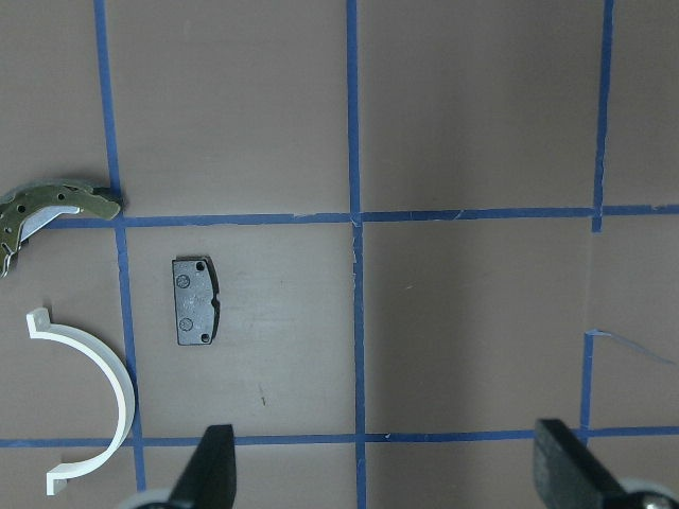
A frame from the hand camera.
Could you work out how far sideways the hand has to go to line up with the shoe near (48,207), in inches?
11.7 inches left

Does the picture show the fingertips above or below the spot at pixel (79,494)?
above

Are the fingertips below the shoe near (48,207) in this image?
yes

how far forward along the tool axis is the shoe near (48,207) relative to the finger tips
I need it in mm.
about 321 millimetres

